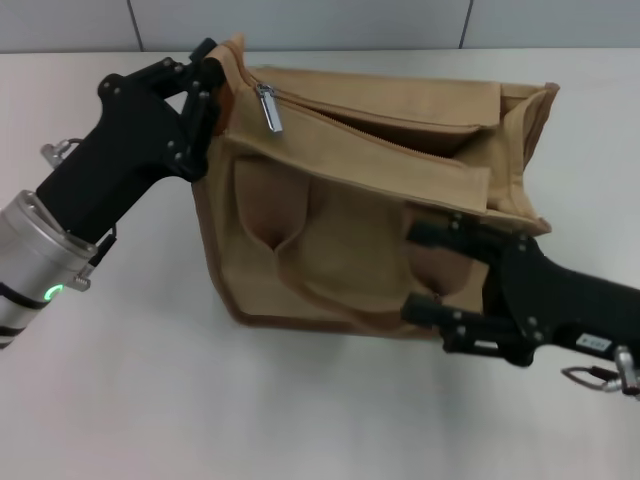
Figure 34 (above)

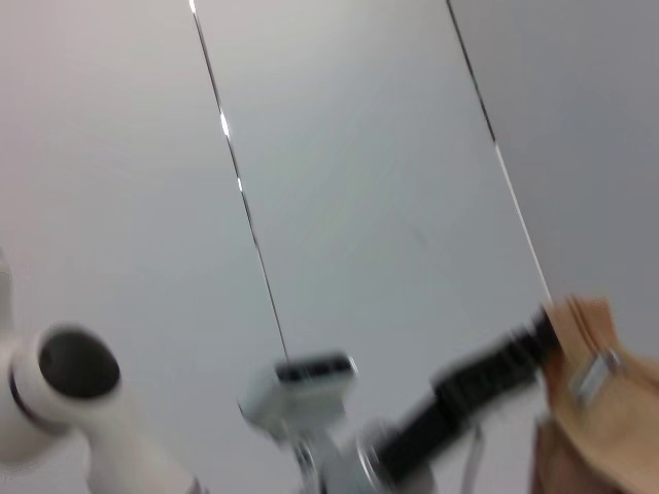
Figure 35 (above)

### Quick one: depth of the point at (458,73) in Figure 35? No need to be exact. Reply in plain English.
Depth: 99 centimeters.

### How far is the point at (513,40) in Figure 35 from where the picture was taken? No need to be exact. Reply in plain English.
Depth: 88 centimeters.

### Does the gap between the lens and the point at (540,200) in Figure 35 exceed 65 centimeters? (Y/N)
Y

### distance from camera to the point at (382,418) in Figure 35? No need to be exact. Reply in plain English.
It's 86 centimeters away.

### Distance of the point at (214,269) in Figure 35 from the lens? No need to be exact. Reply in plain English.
Looks like 86 centimeters.

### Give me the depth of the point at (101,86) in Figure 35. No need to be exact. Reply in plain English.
Maybe 89 centimeters.

